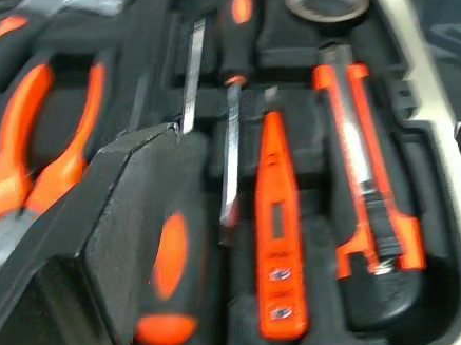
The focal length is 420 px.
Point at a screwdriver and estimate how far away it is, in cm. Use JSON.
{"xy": [281, 294], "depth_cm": 15.8}
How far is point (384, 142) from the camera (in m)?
0.211
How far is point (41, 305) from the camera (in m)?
0.055
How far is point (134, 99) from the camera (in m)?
0.209
